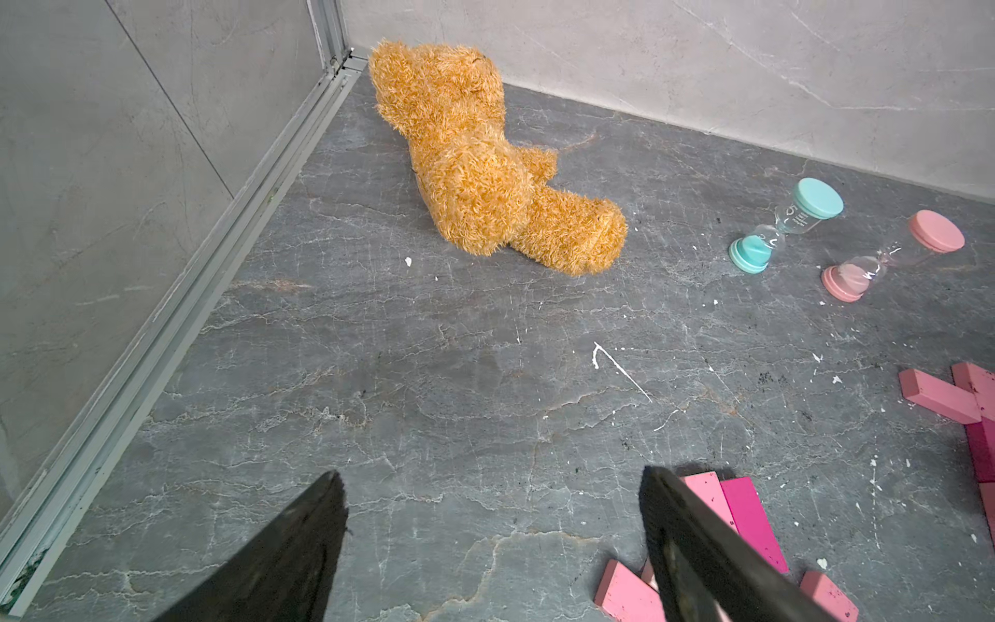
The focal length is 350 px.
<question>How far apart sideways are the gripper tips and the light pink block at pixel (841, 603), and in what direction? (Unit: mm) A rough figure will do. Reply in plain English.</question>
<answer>Seen from the wrist camera, the light pink block at pixel (841, 603) is offset from the fingertips by 245 millimetres to the right.</answer>
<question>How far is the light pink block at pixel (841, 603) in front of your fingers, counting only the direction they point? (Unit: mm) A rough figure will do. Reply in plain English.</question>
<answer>The approach depth from the fingertips to the light pink block at pixel (841, 603) is about 65 millimetres.</answer>
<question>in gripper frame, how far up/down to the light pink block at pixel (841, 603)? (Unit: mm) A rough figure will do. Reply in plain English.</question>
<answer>The up/down offset of the light pink block at pixel (841, 603) from the tool axis, in the gripper frame, is 204 millimetres down.</answer>
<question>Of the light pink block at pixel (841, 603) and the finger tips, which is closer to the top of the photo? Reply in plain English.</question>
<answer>The finger tips are closer to the top edge than the light pink block at pixel (841, 603).</answer>
